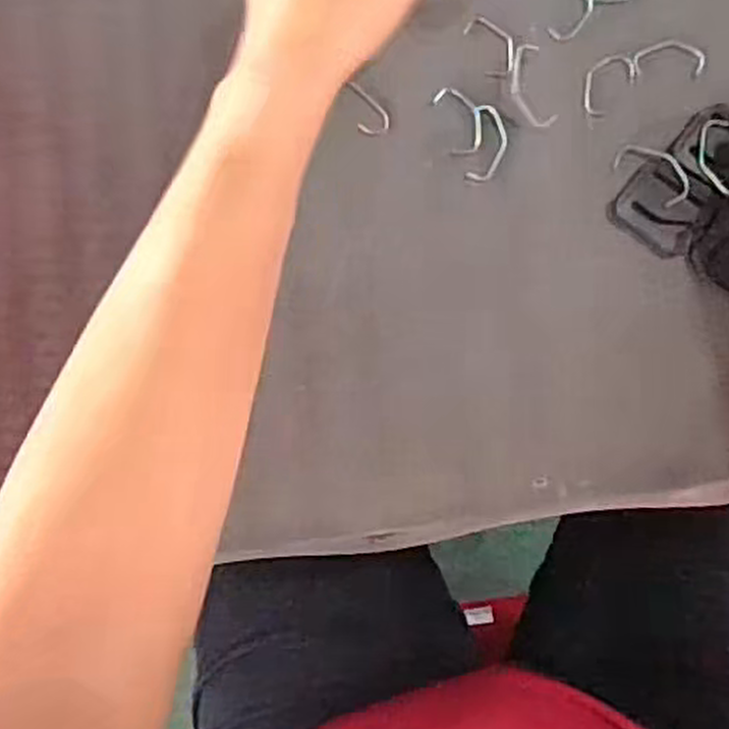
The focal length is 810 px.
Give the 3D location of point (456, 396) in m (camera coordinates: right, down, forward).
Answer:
(0.044, 0.014, 0.377)

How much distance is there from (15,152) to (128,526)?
224 mm

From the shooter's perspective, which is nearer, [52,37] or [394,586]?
[52,37]

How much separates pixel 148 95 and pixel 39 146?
58 millimetres

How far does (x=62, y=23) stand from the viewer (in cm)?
39.5

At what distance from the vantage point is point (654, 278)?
364 mm

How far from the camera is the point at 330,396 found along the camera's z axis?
38.2cm

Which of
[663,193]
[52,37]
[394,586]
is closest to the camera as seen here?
[663,193]

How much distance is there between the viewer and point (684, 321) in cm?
36.4

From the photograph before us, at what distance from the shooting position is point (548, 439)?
1.229ft

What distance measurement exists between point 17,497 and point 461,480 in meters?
0.19

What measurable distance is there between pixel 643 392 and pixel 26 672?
0.27 metres

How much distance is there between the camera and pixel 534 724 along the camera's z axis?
0.41 meters

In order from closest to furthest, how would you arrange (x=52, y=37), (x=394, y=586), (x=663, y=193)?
(x=663, y=193), (x=52, y=37), (x=394, y=586)

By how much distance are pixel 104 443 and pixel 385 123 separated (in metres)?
0.20

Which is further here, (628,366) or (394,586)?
(394,586)

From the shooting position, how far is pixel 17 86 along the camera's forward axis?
0.40m

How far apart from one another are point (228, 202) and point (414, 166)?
0.13m

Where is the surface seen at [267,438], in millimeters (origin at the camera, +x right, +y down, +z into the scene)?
(-44, 33, 385)

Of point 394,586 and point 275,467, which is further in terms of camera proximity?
point 394,586

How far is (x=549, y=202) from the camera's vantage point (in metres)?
0.37

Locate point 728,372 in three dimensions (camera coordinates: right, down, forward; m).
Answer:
(0.167, 0.003, 0.364)

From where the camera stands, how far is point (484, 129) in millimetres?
368
